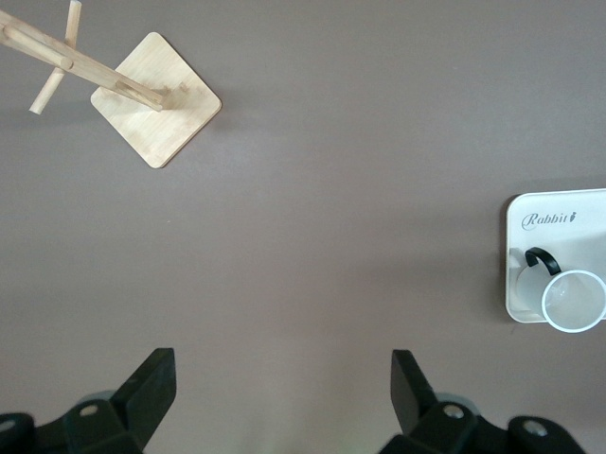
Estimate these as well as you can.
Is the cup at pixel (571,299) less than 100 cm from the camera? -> yes
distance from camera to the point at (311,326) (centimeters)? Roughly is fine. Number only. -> 64
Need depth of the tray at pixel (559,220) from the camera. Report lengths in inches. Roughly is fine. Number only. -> 24
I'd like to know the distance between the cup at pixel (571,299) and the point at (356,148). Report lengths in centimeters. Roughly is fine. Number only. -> 44
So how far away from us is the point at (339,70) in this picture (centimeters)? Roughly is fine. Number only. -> 59
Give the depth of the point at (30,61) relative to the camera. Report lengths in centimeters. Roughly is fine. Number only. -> 61
